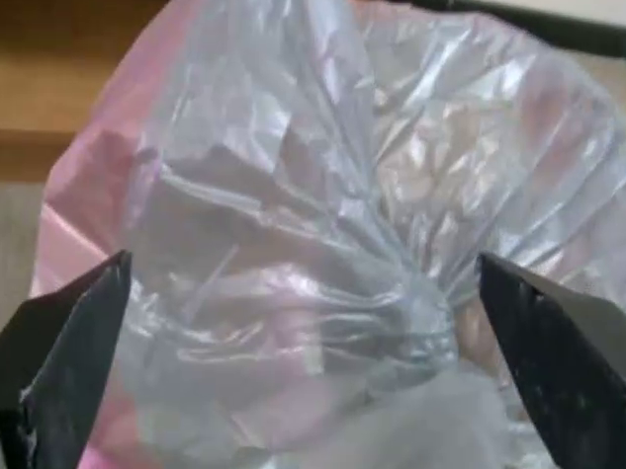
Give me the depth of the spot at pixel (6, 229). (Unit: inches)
17.3 in
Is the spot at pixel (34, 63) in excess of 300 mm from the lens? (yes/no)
yes
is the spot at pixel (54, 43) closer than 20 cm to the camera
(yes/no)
no
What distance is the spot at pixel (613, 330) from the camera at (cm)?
9.9 cm
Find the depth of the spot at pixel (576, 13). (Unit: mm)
980 mm
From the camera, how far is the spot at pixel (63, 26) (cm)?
50.8 cm
